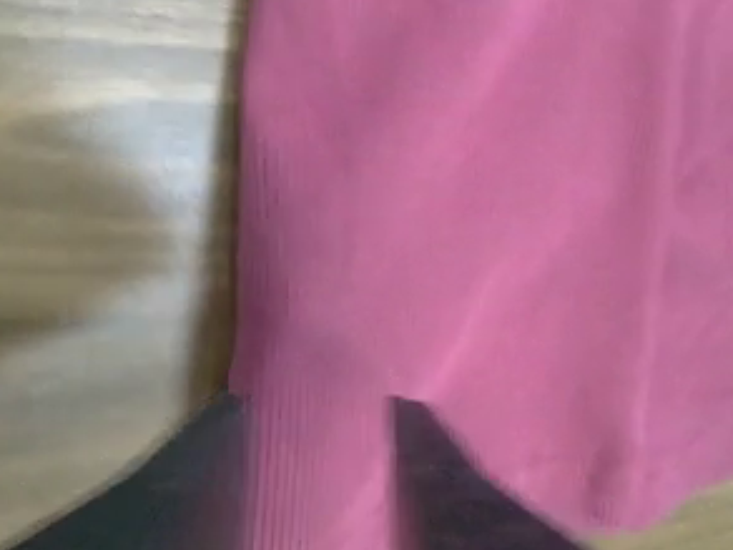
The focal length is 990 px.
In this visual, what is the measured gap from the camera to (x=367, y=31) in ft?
0.57

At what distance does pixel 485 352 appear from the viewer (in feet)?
0.72

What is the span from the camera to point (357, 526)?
0.679 ft

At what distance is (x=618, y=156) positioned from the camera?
223 millimetres

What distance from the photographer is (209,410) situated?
136 millimetres

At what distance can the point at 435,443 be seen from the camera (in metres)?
0.12

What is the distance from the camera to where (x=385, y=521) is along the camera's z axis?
21.8 cm

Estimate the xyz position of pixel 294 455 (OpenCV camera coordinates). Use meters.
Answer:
(-0.014, 0.036, 0.192)

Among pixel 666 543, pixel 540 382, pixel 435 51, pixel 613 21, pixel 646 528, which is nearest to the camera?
pixel 435 51

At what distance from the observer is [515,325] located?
224 millimetres

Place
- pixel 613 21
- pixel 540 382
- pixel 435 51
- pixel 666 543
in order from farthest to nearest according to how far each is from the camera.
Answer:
pixel 666 543 > pixel 540 382 > pixel 613 21 > pixel 435 51

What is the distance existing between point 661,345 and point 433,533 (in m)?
0.18

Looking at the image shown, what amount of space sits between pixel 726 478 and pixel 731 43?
14.0cm

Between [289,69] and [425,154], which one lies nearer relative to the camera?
[289,69]

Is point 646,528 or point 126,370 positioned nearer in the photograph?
point 126,370

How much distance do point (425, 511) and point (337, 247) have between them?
0.10 metres

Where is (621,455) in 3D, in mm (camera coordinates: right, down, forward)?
(67, 47, 256)

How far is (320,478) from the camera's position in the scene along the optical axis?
0.642 ft

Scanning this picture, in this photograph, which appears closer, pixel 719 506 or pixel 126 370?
pixel 126 370

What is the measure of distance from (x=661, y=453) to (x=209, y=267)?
15.7cm

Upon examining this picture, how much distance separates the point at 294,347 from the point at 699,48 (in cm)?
11.7

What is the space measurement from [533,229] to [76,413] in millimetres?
104

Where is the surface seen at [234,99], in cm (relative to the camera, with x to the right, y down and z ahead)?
(-2.2, -2.9, 16.6)
